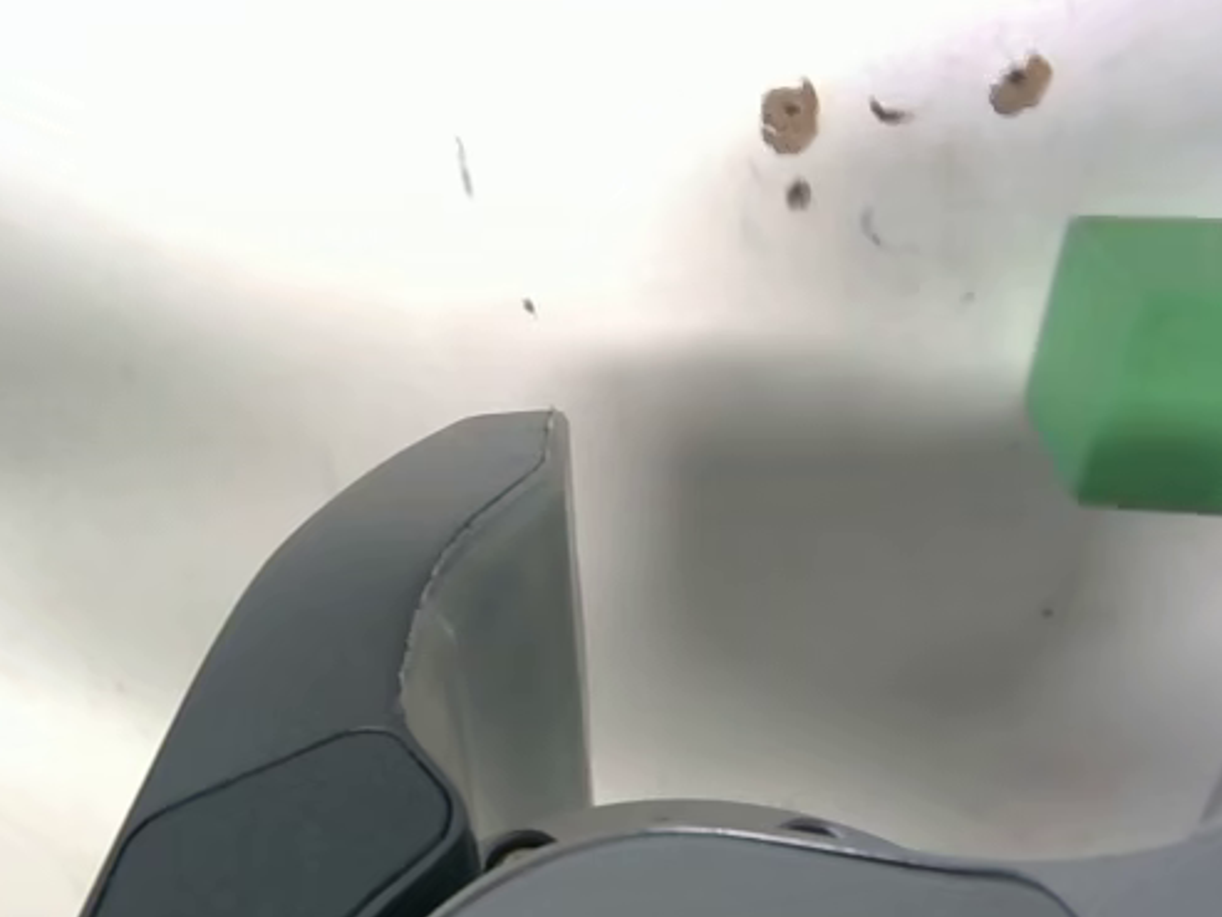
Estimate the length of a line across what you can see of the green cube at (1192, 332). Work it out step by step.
True size ≈ 5.3 cm
Endpoints: (1189, 512), (1194, 220)
Size in pixels = √((1194 − 1189)² + (512 − 220)²) = 292 px
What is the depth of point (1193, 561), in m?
0.218
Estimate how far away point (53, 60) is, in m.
0.197
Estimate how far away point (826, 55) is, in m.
0.173
